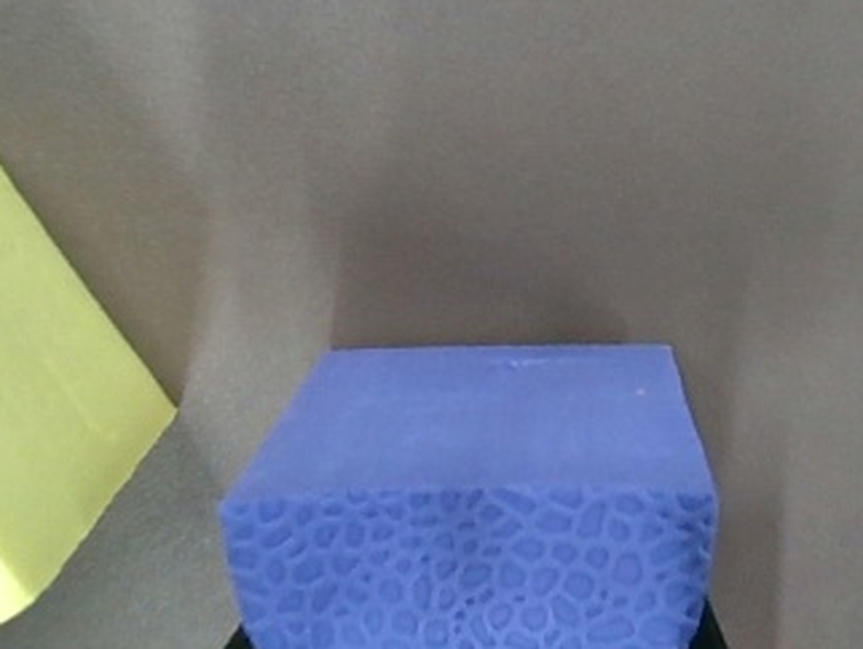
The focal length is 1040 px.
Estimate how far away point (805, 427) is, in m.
0.188
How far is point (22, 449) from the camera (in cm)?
13.8
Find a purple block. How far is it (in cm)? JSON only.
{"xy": [470, 532], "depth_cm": 11.9}
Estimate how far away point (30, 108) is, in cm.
17.0
